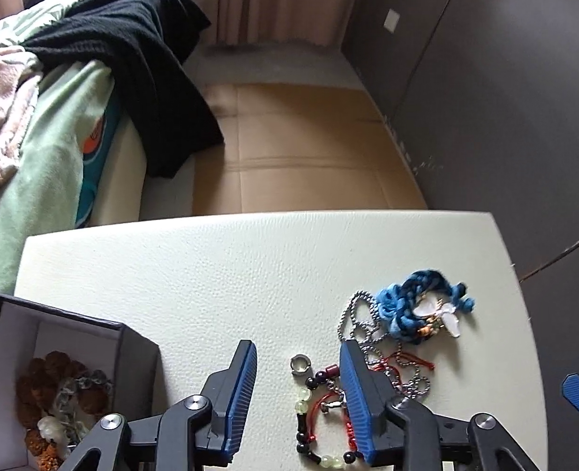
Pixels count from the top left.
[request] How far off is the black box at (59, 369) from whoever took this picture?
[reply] about 4.5 inches
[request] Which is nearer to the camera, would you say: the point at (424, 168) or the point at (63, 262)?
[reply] the point at (63, 262)
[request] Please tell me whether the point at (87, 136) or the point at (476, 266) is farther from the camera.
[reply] the point at (87, 136)
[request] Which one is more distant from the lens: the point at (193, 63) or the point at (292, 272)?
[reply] the point at (193, 63)
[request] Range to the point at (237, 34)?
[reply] about 42.4 inches
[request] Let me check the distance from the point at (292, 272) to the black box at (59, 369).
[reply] about 6.3 inches
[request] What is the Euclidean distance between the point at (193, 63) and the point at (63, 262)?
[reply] about 48.7 inches
